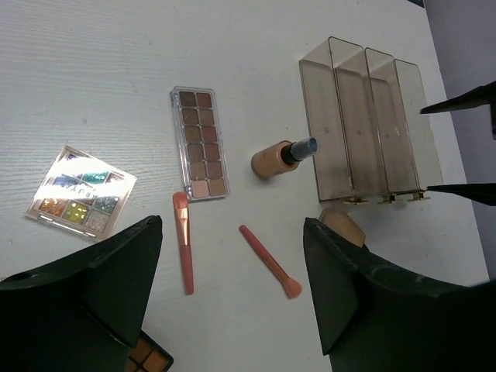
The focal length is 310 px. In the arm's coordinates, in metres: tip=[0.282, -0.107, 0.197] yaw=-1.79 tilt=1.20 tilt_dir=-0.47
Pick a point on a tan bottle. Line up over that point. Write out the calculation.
Tan bottle: pixel (281, 158)
Where the gripper would land: (138, 243)
Error right in the image ≈ 0.135 m
Error up in the image ≈ 0.096 m
Image right, in the arm's axes = (cos(yaw), sin(yaw)) = (cos(-1.79), sin(-1.79)) = (-0.217, -0.976)
Image up, in the arm's axes = (-sin(yaw), cos(yaw)) = (0.976, -0.217)
Move = error right · image right + error up · image up = 0.135 · (-0.217, -0.976) + 0.096 · (0.976, -0.217) = (0.064, -0.153) m
Goal = tip + move = (0.282, -0.107) + (0.064, -0.153) = (0.346, -0.260) m
Distance to move = √(0.064² + (-0.153)²) = 0.166 m
Lined up before moving (within 0.02 m)? 0.166 ≥ 0.02, so no
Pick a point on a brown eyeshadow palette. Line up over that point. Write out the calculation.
Brown eyeshadow palette: pixel (149, 356)
Where the gripper would land: (138, 243)
Error right in the image ≈ 0.017 m
Error up in the image ≈ -0.106 m
Image right, in the arm's axes = (cos(yaw), sin(yaw)) = (cos(-1.79), sin(-1.79)) = (-0.217, -0.976)
Image up, in the arm's axes = (-sin(yaw), cos(yaw)) = (0.976, -0.217)
Move = error right · image right + error up · image up = 0.017 · (-0.217, -0.976) + (-0.106) · (0.976, -0.217) = (-0.107, 0.006) m
Goal = tip + move = (0.282, -0.107) + (-0.107, 0.006) = (0.175, -0.101) m
Distance to move = √((-0.107)² + 0.006²) = 0.107 m
Lined up before moving (within 0.02 m)? 0.107 ≥ 0.02, so no
